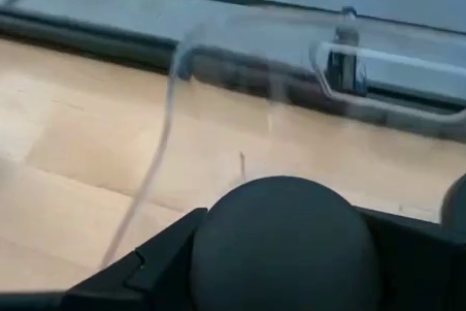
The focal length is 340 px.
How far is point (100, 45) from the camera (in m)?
0.260
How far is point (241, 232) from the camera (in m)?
0.080
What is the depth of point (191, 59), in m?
0.248
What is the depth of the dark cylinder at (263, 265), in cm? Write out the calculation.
Real span ~ 4.5 cm
Opposite edges: (191, 265), (378, 265)
Span in the image = 378 - 191 = 187 px
Distance from the camera = focal length * real span / span in the image = 340 * 4.5 / 187 = 8.2 cm
